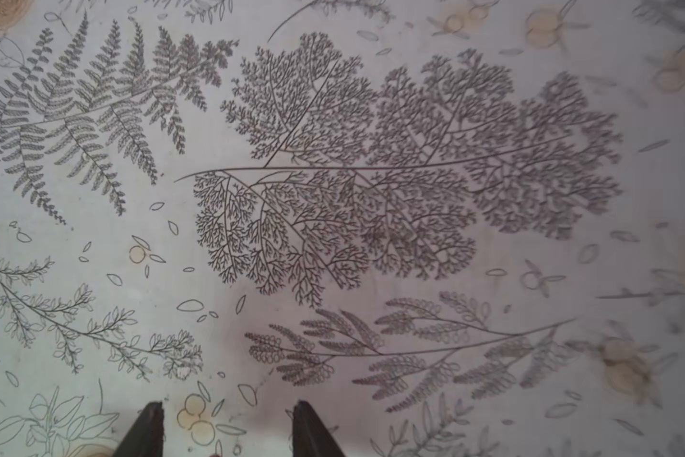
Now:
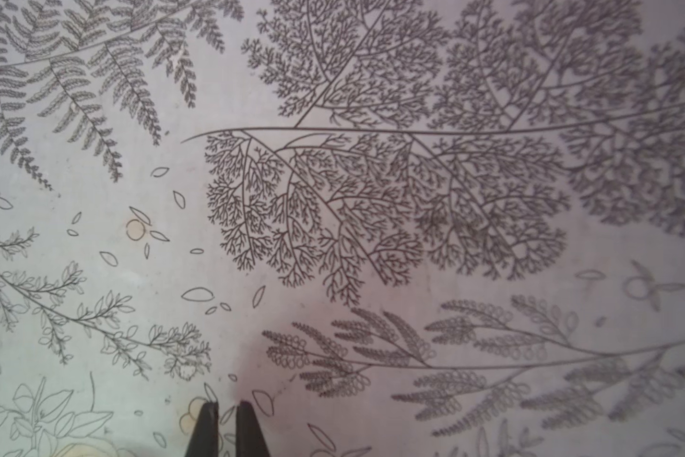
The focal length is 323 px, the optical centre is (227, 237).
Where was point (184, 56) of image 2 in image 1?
[175, 115]
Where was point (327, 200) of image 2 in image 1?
[292, 223]
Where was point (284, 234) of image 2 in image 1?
[259, 251]
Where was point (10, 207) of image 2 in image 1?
[29, 240]
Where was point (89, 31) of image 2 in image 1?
[97, 96]
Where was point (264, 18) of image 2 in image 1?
[237, 84]
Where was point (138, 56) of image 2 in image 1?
[138, 115]
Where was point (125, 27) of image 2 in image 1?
[127, 92]
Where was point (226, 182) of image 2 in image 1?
[211, 212]
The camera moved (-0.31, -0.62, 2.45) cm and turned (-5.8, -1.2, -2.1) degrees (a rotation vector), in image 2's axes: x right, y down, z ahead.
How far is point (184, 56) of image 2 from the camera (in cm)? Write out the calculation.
In image 1: (175, 115)
Lens distortion: small, but non-square pixels can throw off triangulation
Depth ≈ 11.9 cm
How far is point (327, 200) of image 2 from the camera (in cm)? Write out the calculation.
In image 1: (292, 223)
Lens distortion: small
Corrected for the turn = (292, 223) rotated by (5.8, 1.2, 2.1) degrees = (301, 192)
Disparity in x = 301 - 327 = -26 px
Pixels from centre = 301 - 227 = 74 px
Depth = (focal length * move right - pixels from centre * move ahead) / disparity = (323 * (-0.31) - 74 * 2.45) / (-26) = (-100.13 - 181.3) / (-26) = -281.43 / (-26) = 10.8 cm
